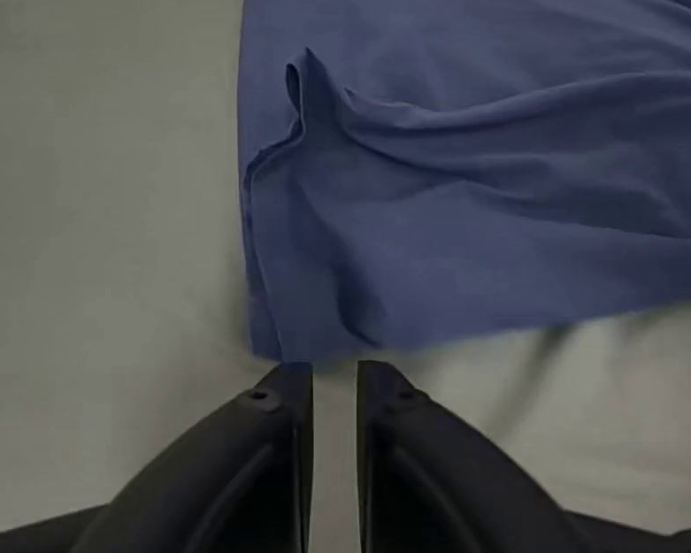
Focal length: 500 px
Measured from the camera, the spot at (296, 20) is 305 mm away.
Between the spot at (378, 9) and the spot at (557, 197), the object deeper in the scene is the spot at (378, 9).
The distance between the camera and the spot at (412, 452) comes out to 83 mm.
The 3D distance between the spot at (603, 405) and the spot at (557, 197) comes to 95 mm.
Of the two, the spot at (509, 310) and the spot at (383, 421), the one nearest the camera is the spot at (383, 421).
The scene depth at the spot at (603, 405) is 177 mm.
